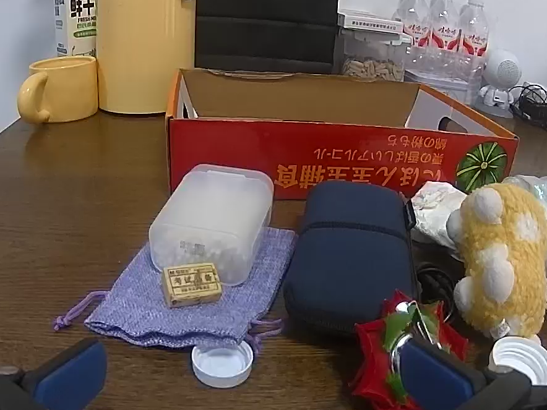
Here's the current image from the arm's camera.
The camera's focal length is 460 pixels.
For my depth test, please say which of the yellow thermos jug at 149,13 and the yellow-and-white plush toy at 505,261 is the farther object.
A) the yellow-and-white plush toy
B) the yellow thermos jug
B

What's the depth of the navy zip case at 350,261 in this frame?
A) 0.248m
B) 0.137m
A

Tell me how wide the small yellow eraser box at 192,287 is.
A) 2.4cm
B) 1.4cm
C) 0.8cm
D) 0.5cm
A

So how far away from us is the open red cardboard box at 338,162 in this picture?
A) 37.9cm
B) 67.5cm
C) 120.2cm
A

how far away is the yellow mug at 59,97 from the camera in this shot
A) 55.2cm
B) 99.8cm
A

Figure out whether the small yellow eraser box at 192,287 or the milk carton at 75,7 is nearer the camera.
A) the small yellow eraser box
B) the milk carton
A

